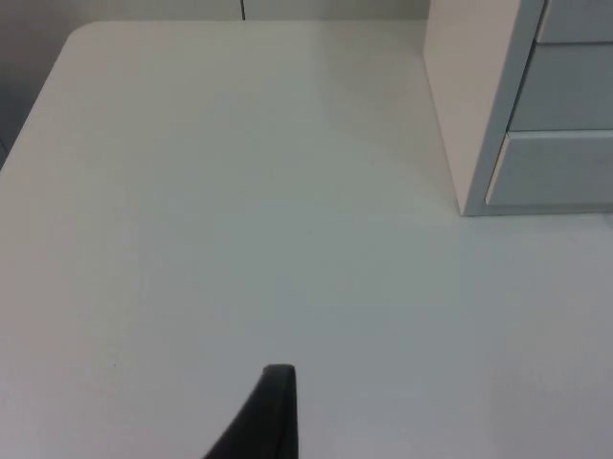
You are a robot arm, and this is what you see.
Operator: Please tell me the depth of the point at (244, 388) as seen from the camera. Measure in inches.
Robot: 16.5 in or so.
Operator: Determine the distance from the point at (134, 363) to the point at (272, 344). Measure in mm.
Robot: The distance is about 101 mm.
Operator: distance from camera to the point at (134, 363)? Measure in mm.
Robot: About 432 mm from the camera.
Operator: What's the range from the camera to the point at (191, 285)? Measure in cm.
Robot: Looks like 47.8 cm.
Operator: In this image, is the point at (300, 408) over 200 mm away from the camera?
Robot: Yes
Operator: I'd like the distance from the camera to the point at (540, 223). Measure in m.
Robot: About 0.519 m.
